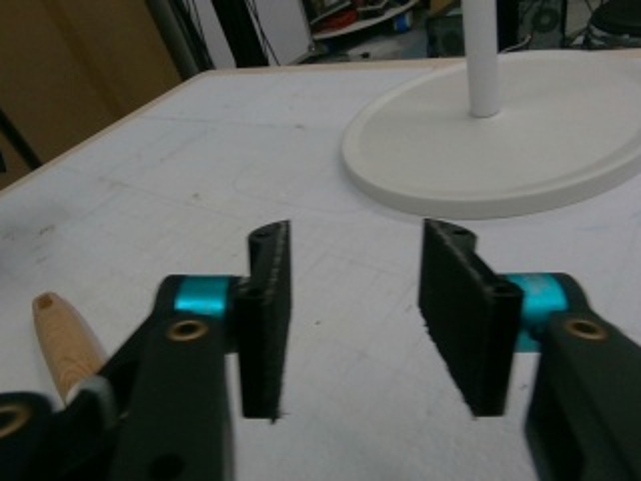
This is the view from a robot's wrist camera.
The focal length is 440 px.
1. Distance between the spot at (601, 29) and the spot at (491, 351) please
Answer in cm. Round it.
~110 cm
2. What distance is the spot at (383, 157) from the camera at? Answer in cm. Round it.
I'd say 30 cm.
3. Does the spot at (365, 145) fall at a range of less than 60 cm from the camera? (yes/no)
yes
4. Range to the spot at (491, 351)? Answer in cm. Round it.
Around 7 cm.
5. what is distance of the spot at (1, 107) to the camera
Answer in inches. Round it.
About 62 in.
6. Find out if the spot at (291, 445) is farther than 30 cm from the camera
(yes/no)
no
